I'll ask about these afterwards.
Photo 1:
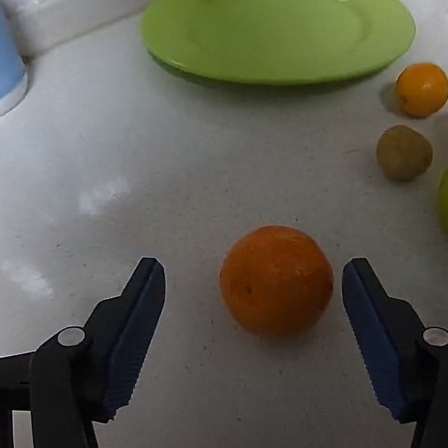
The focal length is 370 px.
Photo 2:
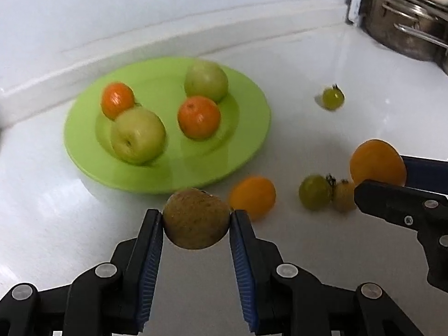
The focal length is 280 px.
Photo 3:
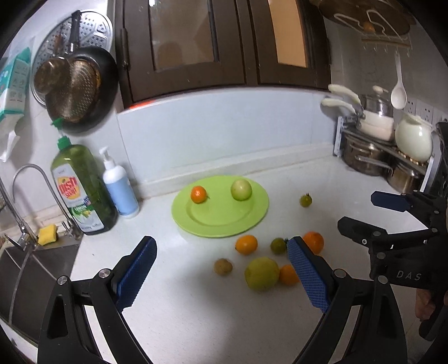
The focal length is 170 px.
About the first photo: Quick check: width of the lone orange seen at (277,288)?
~3.9 centimetres.
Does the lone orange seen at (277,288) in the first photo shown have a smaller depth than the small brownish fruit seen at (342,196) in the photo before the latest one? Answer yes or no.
Yes.
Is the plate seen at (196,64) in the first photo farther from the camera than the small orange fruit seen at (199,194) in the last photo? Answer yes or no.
No.
